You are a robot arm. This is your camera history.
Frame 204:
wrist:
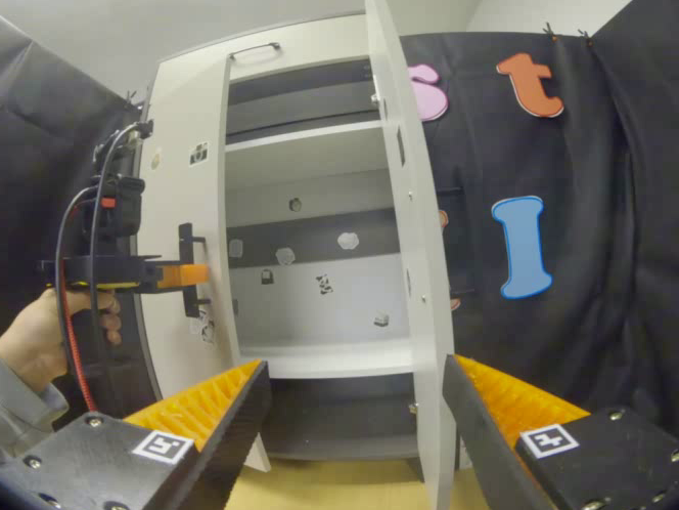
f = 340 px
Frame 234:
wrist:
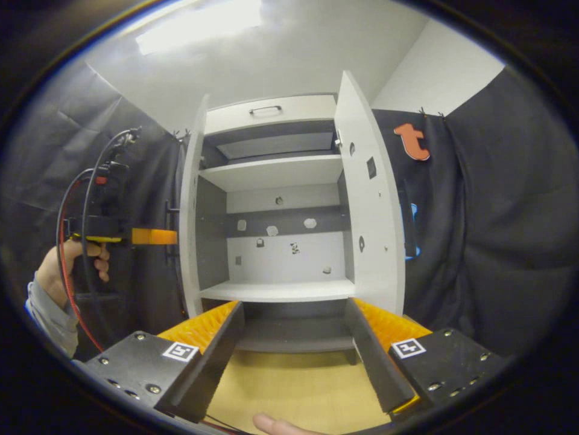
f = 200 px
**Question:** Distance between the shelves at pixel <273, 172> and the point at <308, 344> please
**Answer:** 25.5 inches

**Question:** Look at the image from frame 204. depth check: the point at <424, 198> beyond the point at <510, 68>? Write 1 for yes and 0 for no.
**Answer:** 0

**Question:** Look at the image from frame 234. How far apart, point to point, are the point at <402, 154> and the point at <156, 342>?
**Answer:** 41.4 inches

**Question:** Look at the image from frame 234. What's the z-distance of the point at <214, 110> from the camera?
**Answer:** 21.8 inches

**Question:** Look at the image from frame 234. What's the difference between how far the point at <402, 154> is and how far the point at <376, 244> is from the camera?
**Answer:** 19.2 inches

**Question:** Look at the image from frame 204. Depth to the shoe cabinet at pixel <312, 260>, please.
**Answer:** 28.8 inches

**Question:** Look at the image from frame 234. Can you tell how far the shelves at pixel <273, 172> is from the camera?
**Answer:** 23.9 inches

